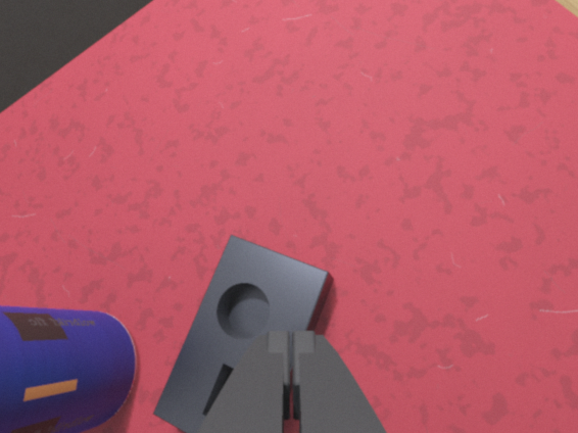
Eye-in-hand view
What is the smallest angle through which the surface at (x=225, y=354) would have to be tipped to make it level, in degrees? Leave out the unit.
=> 0
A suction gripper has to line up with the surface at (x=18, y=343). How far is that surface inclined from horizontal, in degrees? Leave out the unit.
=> 90
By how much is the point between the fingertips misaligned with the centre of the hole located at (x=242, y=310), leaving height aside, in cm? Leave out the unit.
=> 2.7
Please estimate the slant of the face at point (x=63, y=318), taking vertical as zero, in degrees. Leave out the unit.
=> 0
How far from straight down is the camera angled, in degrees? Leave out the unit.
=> 20
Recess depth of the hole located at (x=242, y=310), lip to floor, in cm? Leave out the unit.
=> 1.3
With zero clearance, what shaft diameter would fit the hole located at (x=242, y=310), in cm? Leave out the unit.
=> 2.2
